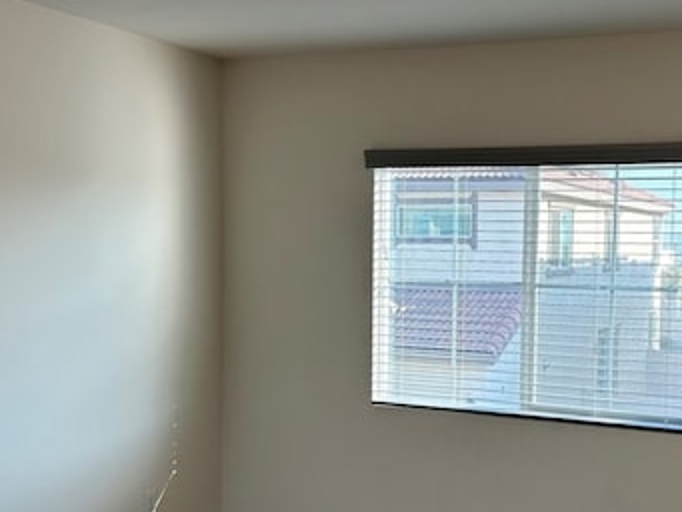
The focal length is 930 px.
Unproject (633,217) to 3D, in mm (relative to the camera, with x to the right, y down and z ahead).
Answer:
(1154, -156, 3585)

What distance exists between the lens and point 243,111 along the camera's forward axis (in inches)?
175

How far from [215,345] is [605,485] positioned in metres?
1.93

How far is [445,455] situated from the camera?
3.98m

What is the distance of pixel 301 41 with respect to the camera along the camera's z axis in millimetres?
3963

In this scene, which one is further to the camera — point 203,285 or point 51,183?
point 203,285

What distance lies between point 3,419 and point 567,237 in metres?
2.24

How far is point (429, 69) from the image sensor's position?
3.99 meters

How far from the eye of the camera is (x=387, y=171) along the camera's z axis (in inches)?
163

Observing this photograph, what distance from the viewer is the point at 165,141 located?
416cm

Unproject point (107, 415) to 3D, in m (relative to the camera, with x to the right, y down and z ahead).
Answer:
(-0.95, 0.65, 3.88)

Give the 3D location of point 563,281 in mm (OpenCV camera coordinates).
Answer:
(911, 102, 3738)

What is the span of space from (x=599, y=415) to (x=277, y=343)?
1.53 m

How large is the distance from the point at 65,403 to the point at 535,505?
75.8 inches

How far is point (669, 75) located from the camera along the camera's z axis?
3.49 metres

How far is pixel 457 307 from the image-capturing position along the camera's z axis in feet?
13.1

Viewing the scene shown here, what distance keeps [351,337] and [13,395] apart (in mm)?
1425

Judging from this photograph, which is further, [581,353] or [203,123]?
[203,123]

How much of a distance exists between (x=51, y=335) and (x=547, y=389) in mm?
1968

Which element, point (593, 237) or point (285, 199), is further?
point (285, 199)

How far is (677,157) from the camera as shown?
11.2 feet
